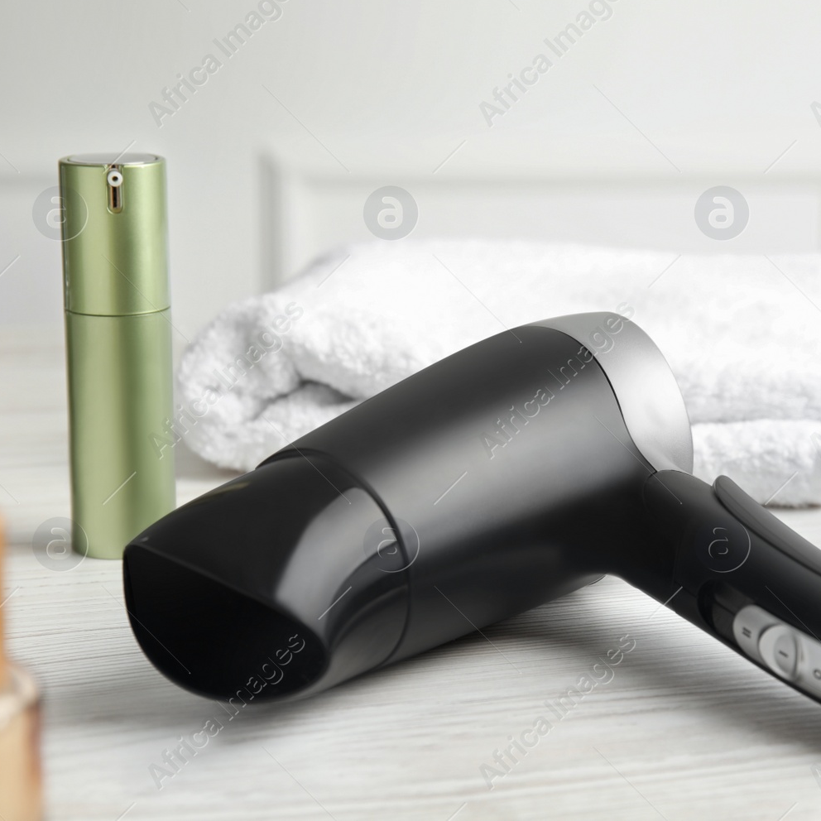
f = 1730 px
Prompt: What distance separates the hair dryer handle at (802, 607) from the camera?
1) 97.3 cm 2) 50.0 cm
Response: 2

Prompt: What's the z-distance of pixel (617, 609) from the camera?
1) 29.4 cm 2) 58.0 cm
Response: 2

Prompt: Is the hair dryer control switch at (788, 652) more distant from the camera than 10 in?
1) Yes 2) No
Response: 1

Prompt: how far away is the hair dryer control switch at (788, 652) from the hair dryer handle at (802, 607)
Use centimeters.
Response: 1.4 cm

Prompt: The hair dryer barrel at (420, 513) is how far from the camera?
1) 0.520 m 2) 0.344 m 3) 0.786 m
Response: 1

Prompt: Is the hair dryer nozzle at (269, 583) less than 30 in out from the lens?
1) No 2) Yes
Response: 2

